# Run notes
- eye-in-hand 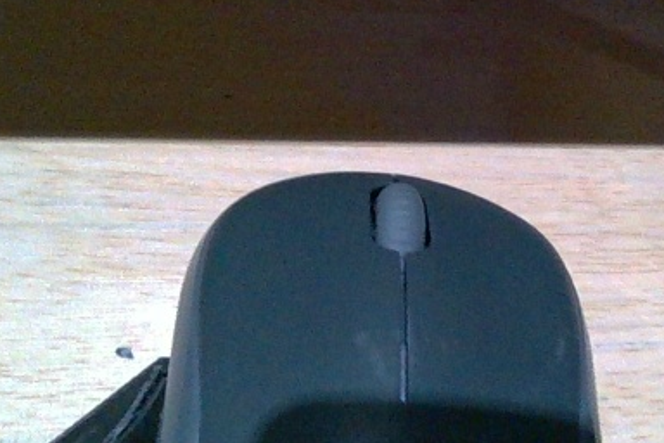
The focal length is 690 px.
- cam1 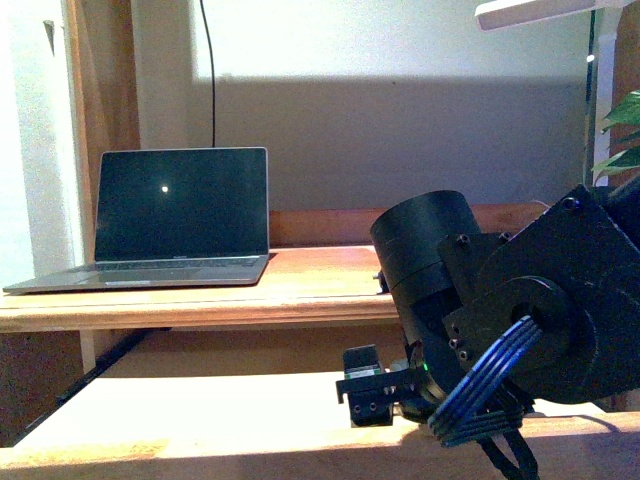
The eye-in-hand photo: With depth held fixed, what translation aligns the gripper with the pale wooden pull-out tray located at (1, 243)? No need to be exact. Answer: It needs 7 centimeters to the left and 1 centimeter up.
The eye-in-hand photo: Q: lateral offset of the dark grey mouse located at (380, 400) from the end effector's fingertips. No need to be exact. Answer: That's 1 centimeter to the left.
